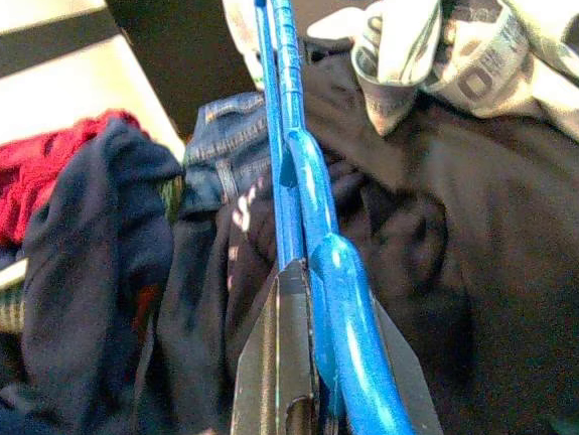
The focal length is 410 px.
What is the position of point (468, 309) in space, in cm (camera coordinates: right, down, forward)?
(9.5, 4.9, 22.1)

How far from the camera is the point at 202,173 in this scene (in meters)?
0.417

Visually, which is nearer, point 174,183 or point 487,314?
point 487,314

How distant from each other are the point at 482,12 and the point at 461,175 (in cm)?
17.0

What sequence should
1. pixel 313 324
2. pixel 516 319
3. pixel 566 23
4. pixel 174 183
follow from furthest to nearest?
1. pixel 174 183
2. pixel 566 23
3. pixel 516 319
4. pixel 313 324

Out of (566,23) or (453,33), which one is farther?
(453,33)

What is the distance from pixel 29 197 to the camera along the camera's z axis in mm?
383

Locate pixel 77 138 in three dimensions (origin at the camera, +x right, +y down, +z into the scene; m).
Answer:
(-0.211, -0.079, 0.404)

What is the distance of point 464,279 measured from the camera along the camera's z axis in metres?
0.219

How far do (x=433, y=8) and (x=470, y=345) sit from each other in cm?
25.1

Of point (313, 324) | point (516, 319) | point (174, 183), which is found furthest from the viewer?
point (174, 183)

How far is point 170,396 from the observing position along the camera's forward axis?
27.4 centimetres

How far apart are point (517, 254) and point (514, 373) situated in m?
0.063

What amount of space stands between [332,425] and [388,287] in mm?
172

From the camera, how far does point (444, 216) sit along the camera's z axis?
22.7cm

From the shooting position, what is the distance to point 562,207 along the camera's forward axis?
23.2cm

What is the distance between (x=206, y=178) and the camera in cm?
41.3

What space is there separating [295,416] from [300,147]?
5.3 centimetres

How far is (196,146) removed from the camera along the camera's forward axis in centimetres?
43.3

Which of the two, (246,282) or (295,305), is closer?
(295,305)

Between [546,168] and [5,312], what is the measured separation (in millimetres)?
433

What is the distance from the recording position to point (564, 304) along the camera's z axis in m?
0.215

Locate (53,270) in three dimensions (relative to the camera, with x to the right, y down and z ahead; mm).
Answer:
(-167, 37, 288)
